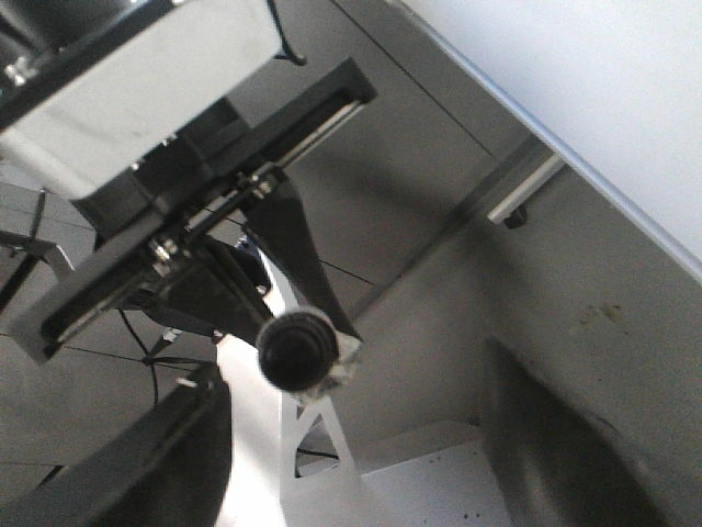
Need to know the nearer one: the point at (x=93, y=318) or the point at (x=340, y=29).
the point at (x=93, y=318)
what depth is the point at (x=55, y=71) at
11.9 centimeters
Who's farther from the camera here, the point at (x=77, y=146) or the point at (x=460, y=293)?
the point at (x=460, y=293)
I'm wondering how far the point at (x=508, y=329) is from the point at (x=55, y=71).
115.0 centimeters
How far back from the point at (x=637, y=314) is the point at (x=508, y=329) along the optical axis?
16.7 centimeters
